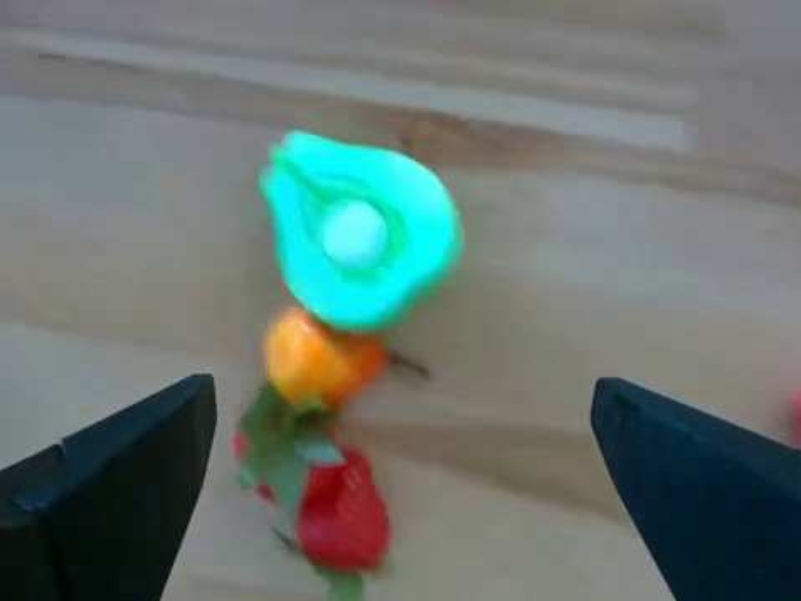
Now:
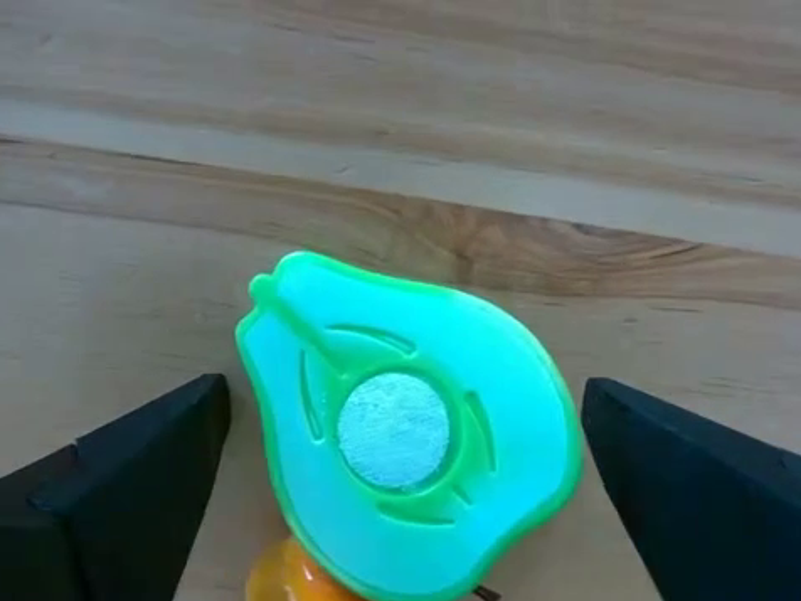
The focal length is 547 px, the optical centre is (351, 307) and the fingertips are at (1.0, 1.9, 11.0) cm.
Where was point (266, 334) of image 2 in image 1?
[281, 182]
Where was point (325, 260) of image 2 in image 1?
[315, 136]
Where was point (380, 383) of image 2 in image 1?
[346, 207]
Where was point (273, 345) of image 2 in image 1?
[285, 188]
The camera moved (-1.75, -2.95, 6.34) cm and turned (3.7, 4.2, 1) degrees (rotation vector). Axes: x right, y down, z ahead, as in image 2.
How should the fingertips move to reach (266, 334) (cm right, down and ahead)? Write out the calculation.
In image 1: (281, 182)
Lens distortion: small
Corrected for the turn = (281, 182) rotated by (-3.7, -4.2, -1) degrees = (239, 219)
Shift in y = 219 - 334 = -115 px
Pixels from centre = 219 - 307 = -88 px
Depth = (focal length * move down - pixels from centre * move ahead) / shift = (547 * (-2.95) - (-88) * 6.34) / (-115) = (-1613.65 - (-557.92)) / (-115) = -1055.73 / (-115) = 9.2 cm
Right of the camera = (x - centre x) * depth / focal length = (266 - 351) * 9.2 / 547 = -1.4 cm
Down from the camera = (y - centre y) * depth / focal length = (334 - 307) * 9.2 / 547 = 0.5 cm
From the fingertips = (right, down, depth) - fingertips = (-1.4, 0.5, 9.2) - (1.0, 1.9, 11.0) = (-2.4, -1.4, -1.8) cm
If I closed now, would that point be between the fingertips? no
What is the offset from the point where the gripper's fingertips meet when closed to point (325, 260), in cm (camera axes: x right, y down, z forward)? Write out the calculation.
In image 1: (315, 136)
Lens distortion: small
Corrected for the turn = (315, 136) rotated by (-3.7, -4.2, -1) degrees = (273, 174)
Shift in y = 174 - 260 = -86 px
Pixels from centre = 174 - 307 = -133 px
Depth = (focal length * move down - pixels from centre * move ahead) / shift = (547 * (-2.95) - (-133) * 6.34) / (-86) = (-1613.65 - (-843.22)) / (-86) = -770.43 / (-86) = 9.0 cm
Right of the camera = (x - centre x) * depth / focal length = (325 - 351) * 9.0 / 547 = -0.4 cm
Down from the camera = (y - centre y) * depth / focal length = (260 - 307) * 9.0 / 547 = -0.8 cm
From the fingertips = (right, down, depth) - fingertips = (-0.4, -0.8, 9.0) - (1.0, 1.9, 11.0) = (-1.4, -2.7, -2.0) cm
If I closed now, would that point be between the fingertips? no
